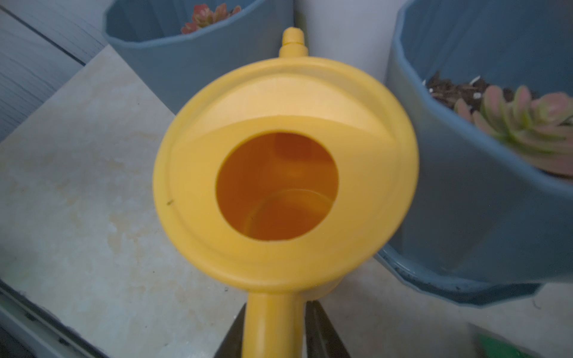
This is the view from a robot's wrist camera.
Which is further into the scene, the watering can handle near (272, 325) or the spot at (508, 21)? the spot at (508, 21)
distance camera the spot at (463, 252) 8.3 cm
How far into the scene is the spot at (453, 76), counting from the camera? 12.1 cm
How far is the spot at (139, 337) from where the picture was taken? 16.5 cm
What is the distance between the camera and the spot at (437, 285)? 13.2 cm
